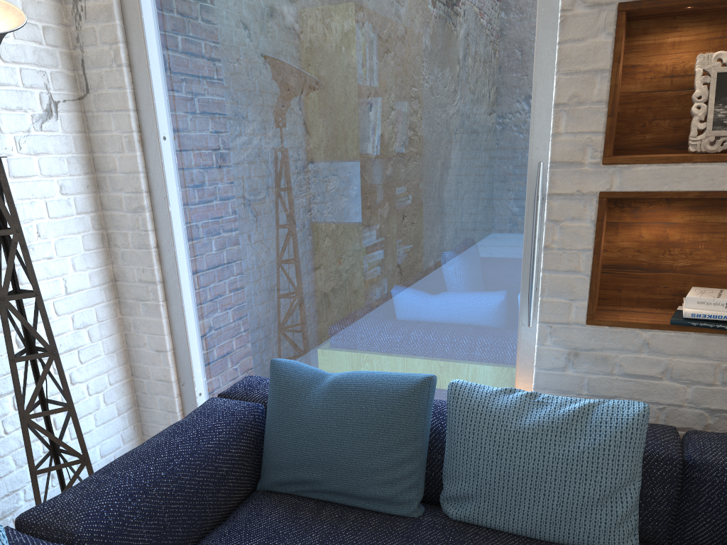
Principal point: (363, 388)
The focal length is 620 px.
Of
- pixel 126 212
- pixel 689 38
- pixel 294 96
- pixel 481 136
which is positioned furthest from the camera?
pixel 126 212

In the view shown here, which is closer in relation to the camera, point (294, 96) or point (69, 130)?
point (294, 96)

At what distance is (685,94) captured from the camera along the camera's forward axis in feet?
5.46

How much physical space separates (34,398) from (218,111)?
48.6 inches

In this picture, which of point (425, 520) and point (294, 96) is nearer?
point (425, 520)

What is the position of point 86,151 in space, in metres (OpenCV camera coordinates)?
(-1.11, -0.94, 2.47)

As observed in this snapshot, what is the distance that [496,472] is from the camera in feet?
5.30

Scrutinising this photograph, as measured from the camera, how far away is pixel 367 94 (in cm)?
208

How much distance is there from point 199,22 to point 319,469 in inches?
66.0

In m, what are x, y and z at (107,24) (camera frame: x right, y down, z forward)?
(-0.93, -1.33, 2.26)

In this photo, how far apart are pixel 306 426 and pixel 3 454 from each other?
49.5 inches

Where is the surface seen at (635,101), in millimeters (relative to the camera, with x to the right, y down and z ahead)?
(752, -793, 1714)

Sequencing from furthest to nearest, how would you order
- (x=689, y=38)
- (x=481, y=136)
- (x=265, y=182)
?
(x=265, y=182), (x=481, y=136), (x=689, y=38)

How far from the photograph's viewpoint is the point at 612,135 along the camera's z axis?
161 centimetres

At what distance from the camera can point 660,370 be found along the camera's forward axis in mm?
1770

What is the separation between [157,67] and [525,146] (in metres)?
1.41

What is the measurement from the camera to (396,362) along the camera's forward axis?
2.39 metres

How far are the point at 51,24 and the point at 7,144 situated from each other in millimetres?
502

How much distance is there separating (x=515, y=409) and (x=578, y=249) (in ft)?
1.66

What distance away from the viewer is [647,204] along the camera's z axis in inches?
70.5

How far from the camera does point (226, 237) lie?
2495 mm

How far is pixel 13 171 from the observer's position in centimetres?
219

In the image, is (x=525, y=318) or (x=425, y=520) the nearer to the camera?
(x=425, y=520)
